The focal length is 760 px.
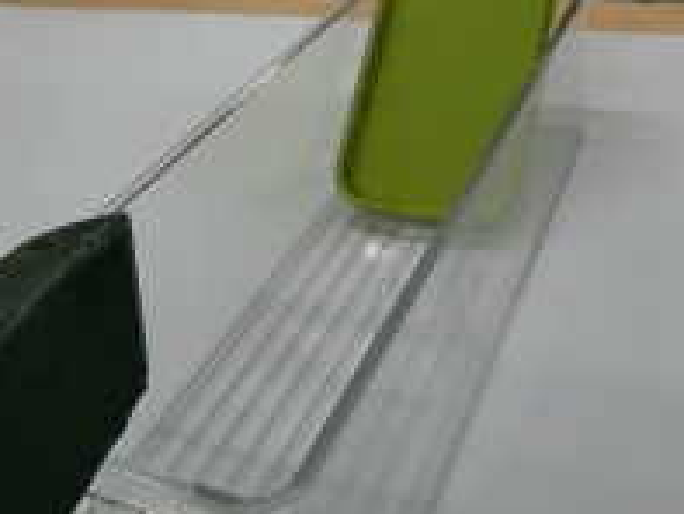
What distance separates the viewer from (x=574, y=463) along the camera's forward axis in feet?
0.682

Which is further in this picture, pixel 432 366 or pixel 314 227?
pixel 314 227

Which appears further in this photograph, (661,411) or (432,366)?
(661,411)

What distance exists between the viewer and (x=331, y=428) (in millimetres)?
143

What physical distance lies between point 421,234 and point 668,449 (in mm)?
127

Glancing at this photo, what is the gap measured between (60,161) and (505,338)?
0.862ft

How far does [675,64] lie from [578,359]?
0.701 ft

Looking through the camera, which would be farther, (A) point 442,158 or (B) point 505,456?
(A) point 442,158

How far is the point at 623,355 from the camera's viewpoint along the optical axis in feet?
0.764

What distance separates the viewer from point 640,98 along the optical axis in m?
0.350

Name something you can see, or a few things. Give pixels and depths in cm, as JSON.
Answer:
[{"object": "tray", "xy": [262, 418], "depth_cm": 24.2}]

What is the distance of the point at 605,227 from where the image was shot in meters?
0.282

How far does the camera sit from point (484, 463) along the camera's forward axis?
0.214 meters

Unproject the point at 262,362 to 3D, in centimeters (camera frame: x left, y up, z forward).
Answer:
(2.6, -3.5, 26.1)

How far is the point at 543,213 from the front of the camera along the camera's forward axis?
0.279m

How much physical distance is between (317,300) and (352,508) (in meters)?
0.129

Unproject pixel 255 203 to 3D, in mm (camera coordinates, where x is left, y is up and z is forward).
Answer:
(31, 20, 280)

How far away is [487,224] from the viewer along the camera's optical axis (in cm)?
21.1
